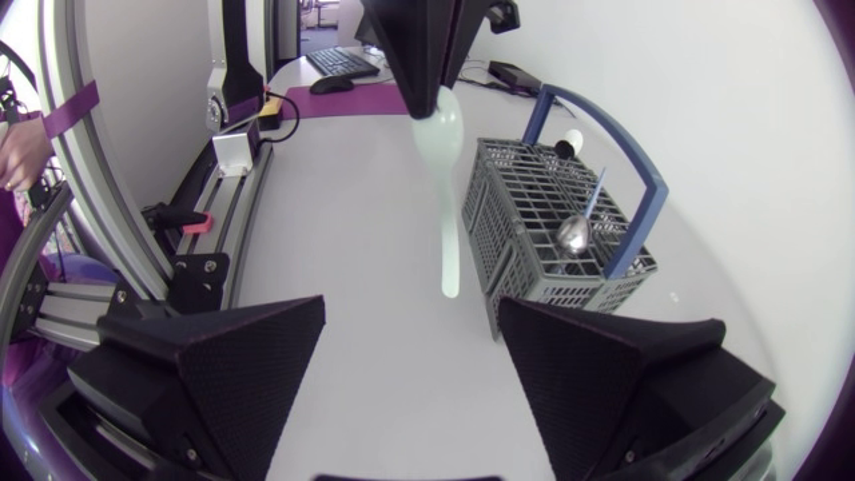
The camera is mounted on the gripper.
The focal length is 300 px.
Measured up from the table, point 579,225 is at 0.14 m.
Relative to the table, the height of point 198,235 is 0.04 m.
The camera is 0.28 m above the table.
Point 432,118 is 0.23 m above the table.
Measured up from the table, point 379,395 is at 0.00 m.
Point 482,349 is 0.00 m above the table.
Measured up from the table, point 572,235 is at 0.14 m.
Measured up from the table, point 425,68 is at 0.25 m.
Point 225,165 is 0.05 m above the table.
